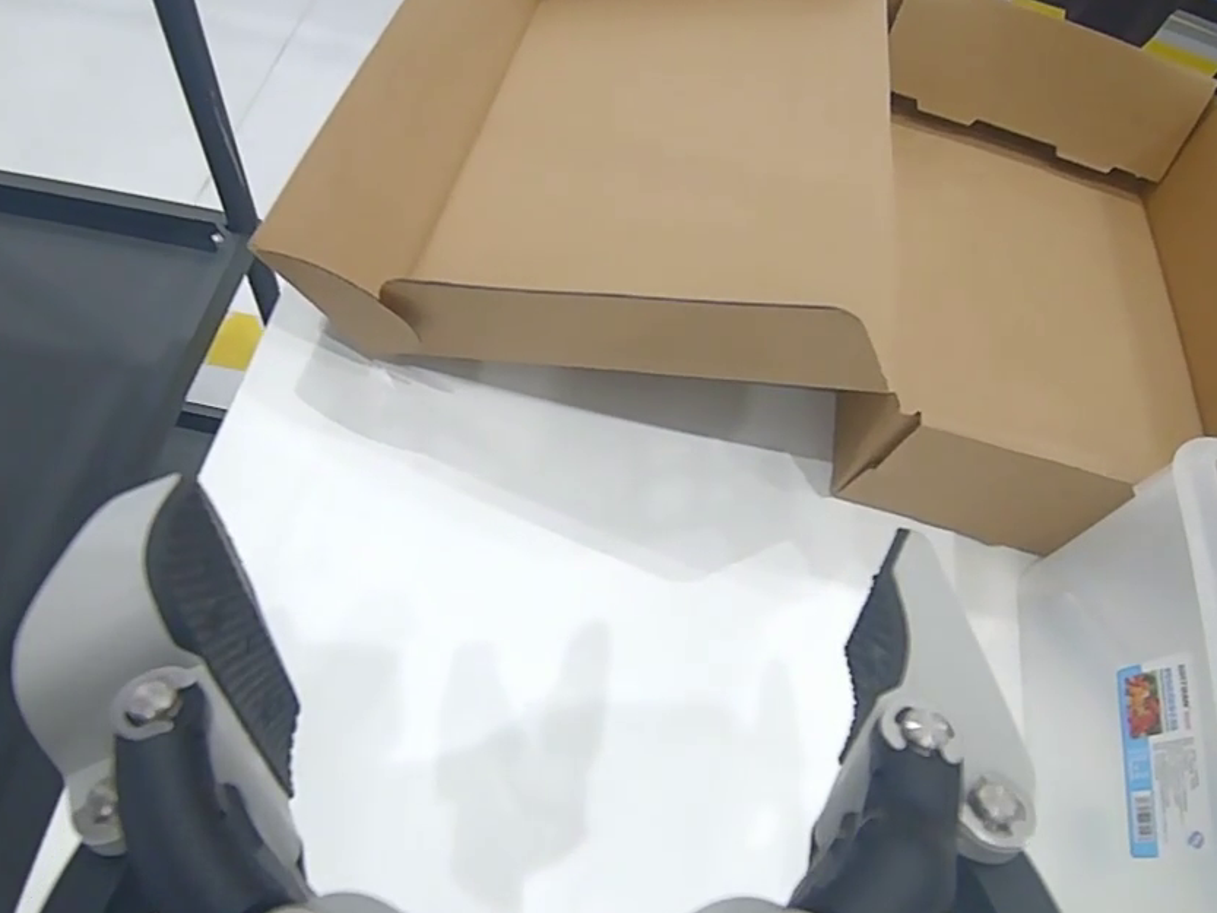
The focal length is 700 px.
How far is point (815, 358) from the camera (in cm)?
23.5
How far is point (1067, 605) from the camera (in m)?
0.265
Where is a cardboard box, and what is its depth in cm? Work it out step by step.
Location: (615, 138)
Edges: (339, 101), (889, 135)
Size in the image = √((889 − 339)² + (135 − 101)²) = 551 px
Actual size ≈ 24.7 cm
Depth = focal length × actual size / size in the image = 700 × 24.7 / 551 = 31.4 cm
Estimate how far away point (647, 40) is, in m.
0.379
